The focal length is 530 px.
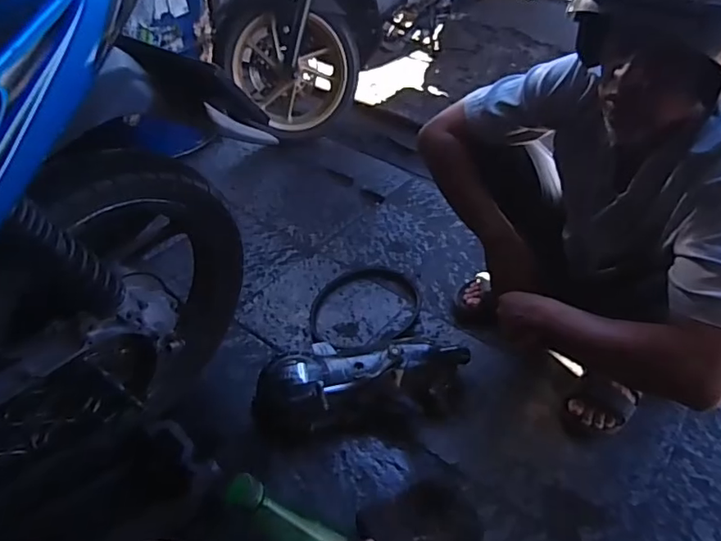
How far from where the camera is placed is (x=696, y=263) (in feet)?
2.106

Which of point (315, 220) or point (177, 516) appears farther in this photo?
point (315, 220)

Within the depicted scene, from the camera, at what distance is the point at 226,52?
59.26 inches

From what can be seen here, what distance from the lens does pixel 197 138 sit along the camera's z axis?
1.628 meters

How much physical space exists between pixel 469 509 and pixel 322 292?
0.573 m

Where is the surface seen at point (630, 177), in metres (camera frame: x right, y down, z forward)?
(0.396, -0.136, 0.775)

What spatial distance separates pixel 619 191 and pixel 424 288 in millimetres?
525

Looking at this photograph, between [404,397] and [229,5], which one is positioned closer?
[404,397]

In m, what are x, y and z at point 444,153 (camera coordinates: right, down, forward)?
(0.150, -0.208, 0.944)

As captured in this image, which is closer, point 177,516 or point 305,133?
point 177,516

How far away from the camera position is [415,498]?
82.7 cm

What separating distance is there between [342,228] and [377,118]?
0.700 meters

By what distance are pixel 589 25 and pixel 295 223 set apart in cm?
88.3

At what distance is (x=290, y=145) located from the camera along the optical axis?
1.667 metres

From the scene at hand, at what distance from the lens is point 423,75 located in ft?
7.099

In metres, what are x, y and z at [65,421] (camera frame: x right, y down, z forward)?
(-0.400, 0.205, 0.728)

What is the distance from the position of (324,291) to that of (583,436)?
2.006ft

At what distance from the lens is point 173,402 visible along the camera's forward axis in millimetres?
892

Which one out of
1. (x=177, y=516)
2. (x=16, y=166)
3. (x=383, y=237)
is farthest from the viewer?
(x=383, y=237)

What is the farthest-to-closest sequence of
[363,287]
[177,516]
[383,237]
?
[383,237]
[363,287]
[177,516]

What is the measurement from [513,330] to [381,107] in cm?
138.6

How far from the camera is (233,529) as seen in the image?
2.620 ft

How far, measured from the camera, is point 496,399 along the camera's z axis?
3.359 feet
